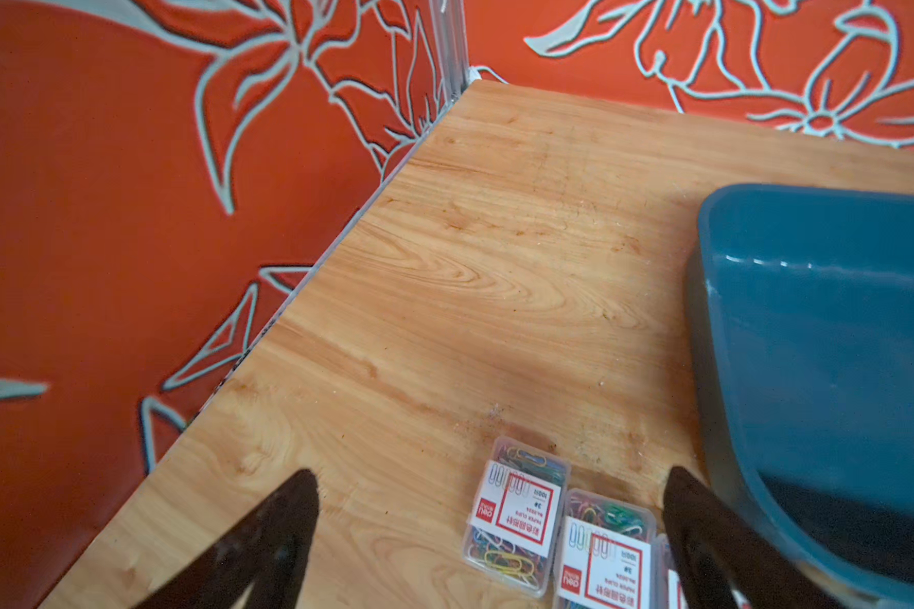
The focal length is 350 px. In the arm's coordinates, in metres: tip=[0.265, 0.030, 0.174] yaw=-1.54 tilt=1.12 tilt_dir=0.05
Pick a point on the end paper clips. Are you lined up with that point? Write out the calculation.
End paper clips: at (515, 513)
Spot straight below the gripper: (499, 529)
Gap right in the picture ≈ 0.009 m
Gap up in the picture ≈ 0.008 m
Picture right, in the arm's axes = (cos(yaw), sin(yaw)) = (cos(-1.54), sin(-1.54)) = (0.031, -1.000)
Picture up, in the arm's axes = (-sin(yaw), cos(yaw)) = (1.000, 0.031)
Move = gap right × picture right + gap up × picture up = 0.009 × (0.031, -1.000) + 0.008 × (1.000, 0.031) = (0.008, -0.009) m
New position = tip + move = (0.265, 0.030) + (0.008, -0.009) = (0.273, 0.021) m
Distance to move = √(0.008² + (-0.009)²) = 0.012 m
Lined up (within 0.02 m)? 0.012 < 0.02, so yes
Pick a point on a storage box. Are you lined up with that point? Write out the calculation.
Storage box: at (845, 338)
Spot straight below the gripper: (499, 529)
Gap right in the picture ≈ 0.275 m
Gap up in the picture ≈ 0.119 m
Picture right, in the arm's axes = (cos(yaw), sin(yaw)) = (cos(-1.54), sin(-1.54)) = (0.031, -1.000)
Picture up, in the arm's axes = (-sin(yaw), cos(yaw)) = (1.000, 0.031)
Move = gap right × picture right + gap up × picture up = 0.275 × (0.031, -1.000) + 0.119 × (1.000, 0.031) = (0.128, -0.271) m
New position = tip + move = (0.265, 0.030) + (0.128, -0.271) = (0.393, -0.241) m
Distance to move = √(0.128² + (-0.271)²) = 0.300 m
Lined up (within 0.02 m)? 0.300 ≥ 0.02, so no
